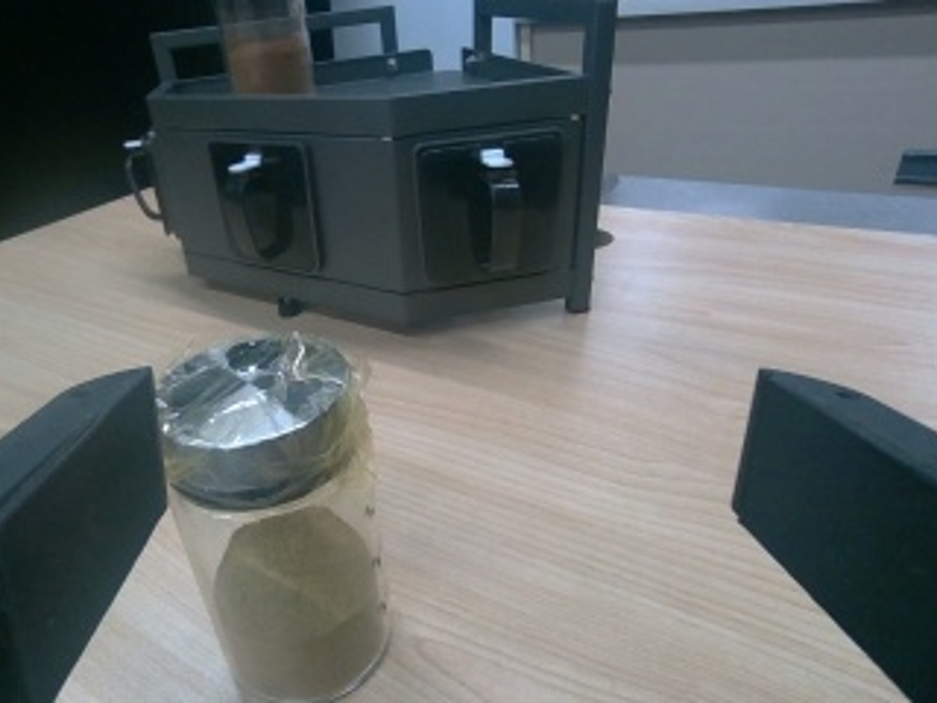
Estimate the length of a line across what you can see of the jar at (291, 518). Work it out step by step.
Real size ≈ 5.0 cm
Edges: (180, 531), (372, 509)
Apparent size = √((372 - 180)² + (531 - 509)²) = 193 px
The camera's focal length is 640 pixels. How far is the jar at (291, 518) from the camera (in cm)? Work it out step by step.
Distance = focal length × real size / apparent size = 640 × 5.0 / 193 = 16.6 cm
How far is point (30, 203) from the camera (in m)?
0.86
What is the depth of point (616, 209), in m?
0.57
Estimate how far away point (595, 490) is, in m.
0.26
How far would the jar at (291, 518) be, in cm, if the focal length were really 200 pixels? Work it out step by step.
Distance = focal length × real size / apparent size = 200 × 5.0 / 193 = 5.2 cm
